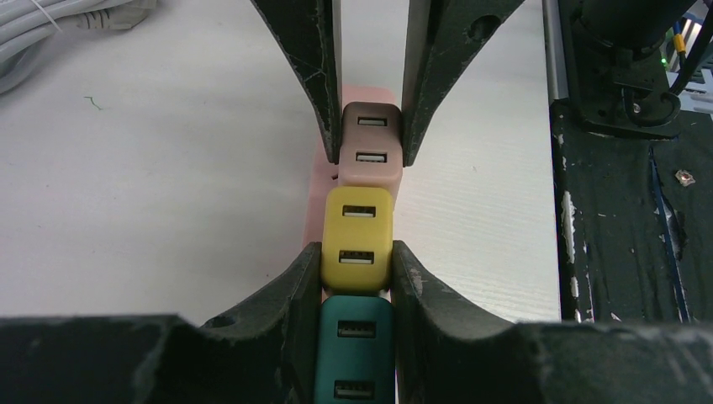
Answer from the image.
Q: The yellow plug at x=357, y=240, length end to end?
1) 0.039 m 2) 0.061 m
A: 1
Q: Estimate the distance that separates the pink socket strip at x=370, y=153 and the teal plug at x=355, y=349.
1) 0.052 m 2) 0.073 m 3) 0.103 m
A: 2
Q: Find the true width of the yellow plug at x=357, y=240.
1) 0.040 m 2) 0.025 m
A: 2
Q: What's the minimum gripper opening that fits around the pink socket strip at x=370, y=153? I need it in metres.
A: 0.024 m.
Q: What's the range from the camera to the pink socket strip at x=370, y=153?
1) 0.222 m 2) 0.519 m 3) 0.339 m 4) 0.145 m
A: 4
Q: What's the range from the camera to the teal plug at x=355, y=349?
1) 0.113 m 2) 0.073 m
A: 1
